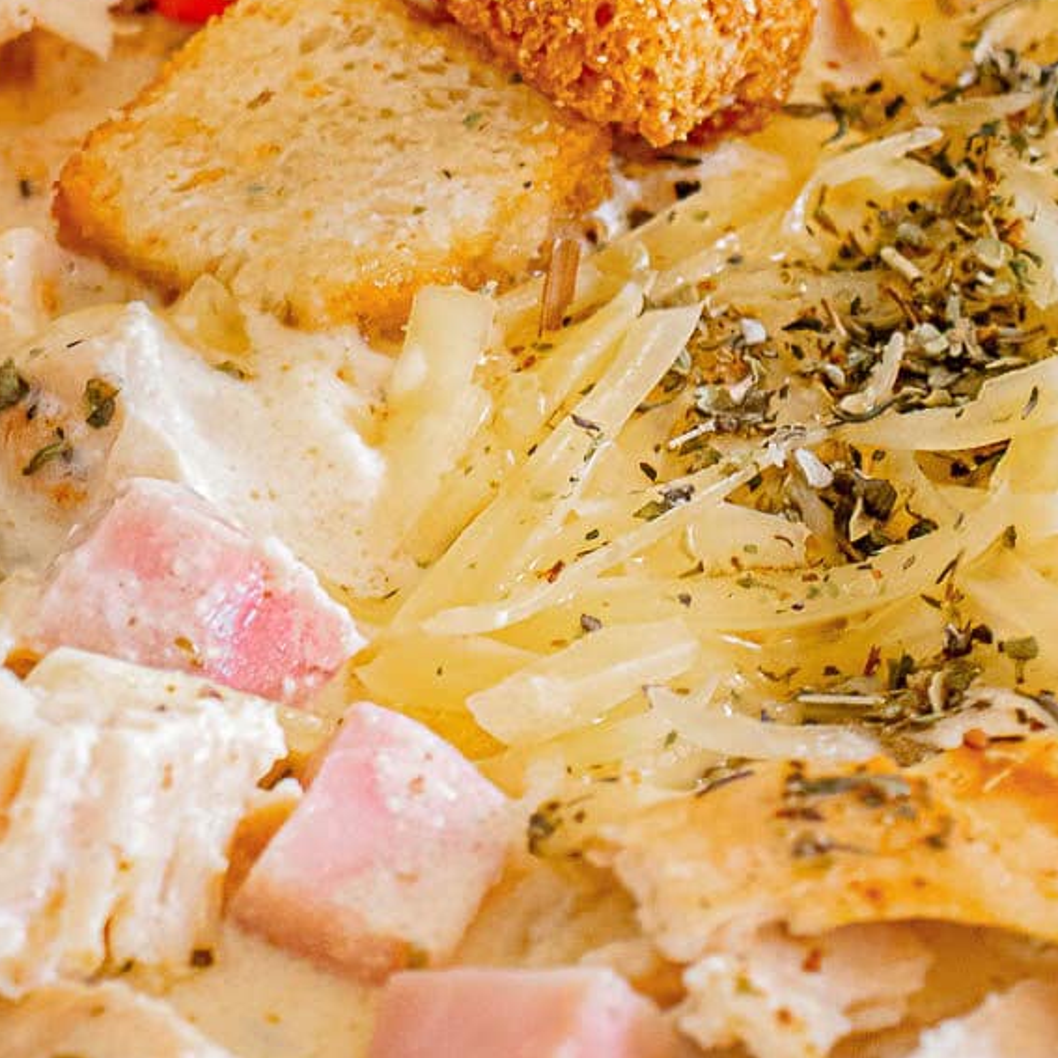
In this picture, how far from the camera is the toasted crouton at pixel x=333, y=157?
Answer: Approximately 24.9 centimetres
